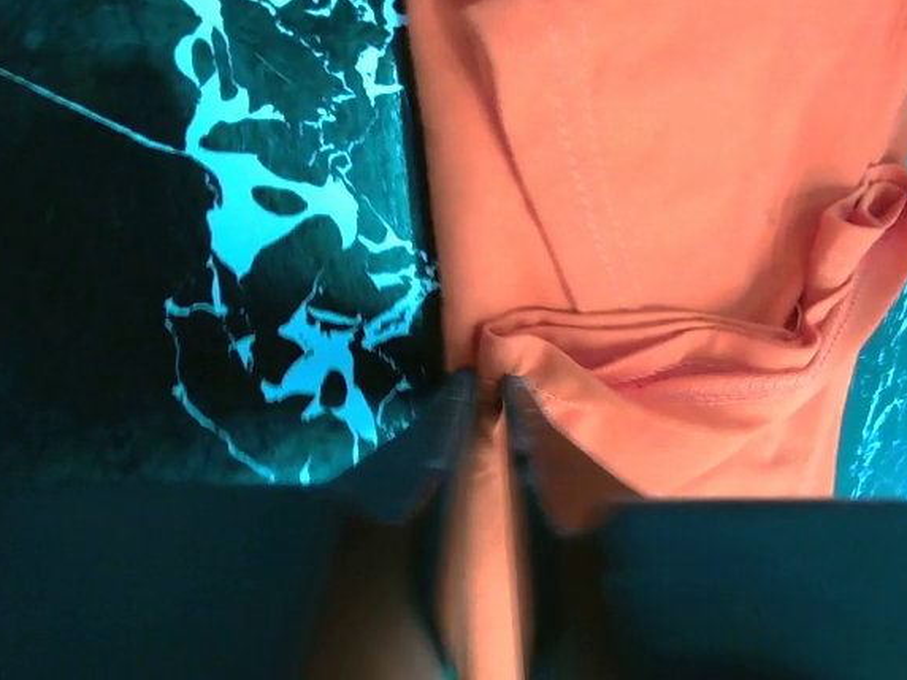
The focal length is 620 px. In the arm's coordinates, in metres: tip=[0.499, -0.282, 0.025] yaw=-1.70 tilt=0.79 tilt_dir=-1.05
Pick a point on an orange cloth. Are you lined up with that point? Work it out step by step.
Orange cloth: pixel (673, 108)
Spot straight below the gripper: (466, 372)
Error right in the picture ≈ 0.048 m
Error up in the picture ≈ 0.062 m
Picture right, in the arm's axes = (cos(yaw), sin(yaw)) = (cos(-1.70), sin(-1.70)) = (-0.129, -0.992)
Picture up, in the arm's axes = (-sin(yaw), cos(yaw)) = (0.992, -0.129)
Move = error right × picture right + error up × picture up = 0.048 × (-0.129, -0.992) + 0.062 × (0.992, -0.129) = (0.055, -0.056) m
Goal = tip + move = (0.499, -0.282) + (0.055, -0.056) = (0.554, -0.338) m
Distance to move = √(0.055² + (-0.056)²) = 0.078 m
Lined up (within 0.02 m)? 0.078 ≥ 0.02, so no
